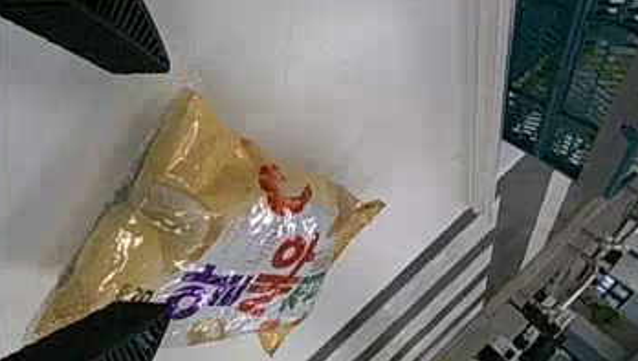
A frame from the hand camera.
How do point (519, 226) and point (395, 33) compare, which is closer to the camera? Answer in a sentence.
When point (519, 226) and point (395, 33) are compared by distance to the camera, the closer is point (395, 33).
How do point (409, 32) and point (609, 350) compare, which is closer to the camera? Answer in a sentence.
When point (409, 32) and point (609, 350) are compared by distance to the camera, the closer is point (409, 32).
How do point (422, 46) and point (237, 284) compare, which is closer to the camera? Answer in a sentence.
When point (422, 46) and point (237, 284) are compared by distance to the camera, the closer is point (237, 284).
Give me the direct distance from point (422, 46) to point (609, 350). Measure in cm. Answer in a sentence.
The direct distance between point (422, 46) and point (609, 350) works out to 1585.1 cm.
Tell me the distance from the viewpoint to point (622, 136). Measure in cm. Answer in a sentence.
The estimated depth of point (622, 136) from the camera is 38.5 cm.
